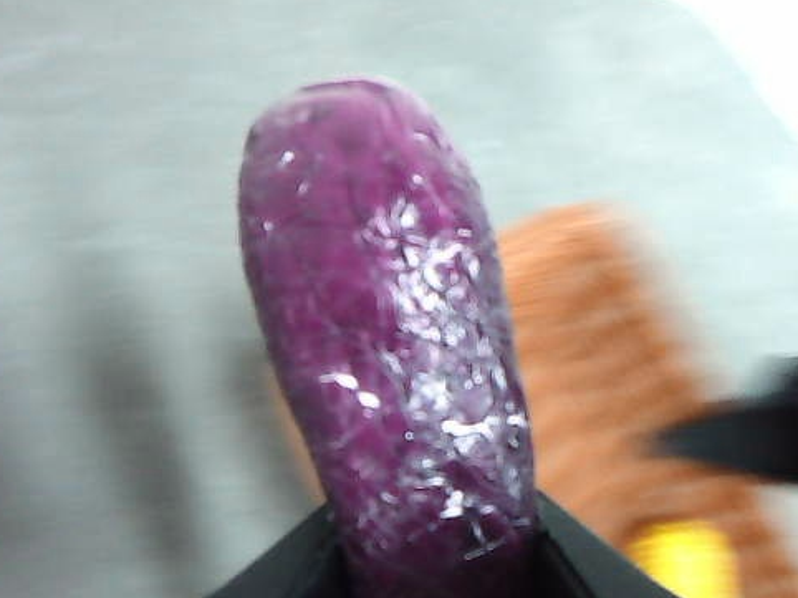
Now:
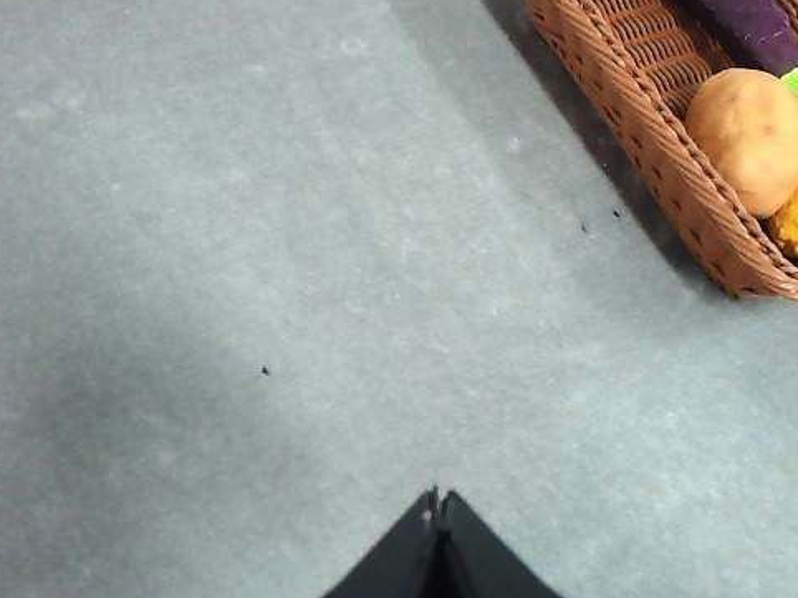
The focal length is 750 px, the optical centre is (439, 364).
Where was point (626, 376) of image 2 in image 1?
hidden
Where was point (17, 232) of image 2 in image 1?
[59, 347]
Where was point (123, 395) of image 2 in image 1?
[127, 516]
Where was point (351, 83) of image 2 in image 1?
hidden
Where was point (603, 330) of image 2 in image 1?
hidden
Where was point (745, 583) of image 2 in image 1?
out of view
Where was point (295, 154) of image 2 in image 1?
hidden
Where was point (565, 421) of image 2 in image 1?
out of view
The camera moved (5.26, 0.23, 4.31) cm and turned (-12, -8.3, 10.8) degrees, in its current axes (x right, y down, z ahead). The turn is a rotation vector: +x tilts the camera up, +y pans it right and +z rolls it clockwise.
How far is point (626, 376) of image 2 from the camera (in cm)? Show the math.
In image 1: hidden, so can't triangulate
Depth by eye ≈ 37.6 cm
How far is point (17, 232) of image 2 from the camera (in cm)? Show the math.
In image 1: (59, 347)
Lens distortion: small
Corrected for the turn = (59, 347) rotated by (12, 8.3, -10.8) degrees = (171, 253)
Parallax in x = 171 − 17 = 154 px
Pixels from centre = 171 − 439 = -268 px
Depth = (focal length × move right − pixels from centre × move ahead) ÷ parallax = (750 × 5.26 − (-268) × 4.31) ÷ 154 = (3945 − (-1155.08)) ÷ 154 = 5100.08 ÷ 154 = 33.1 cm
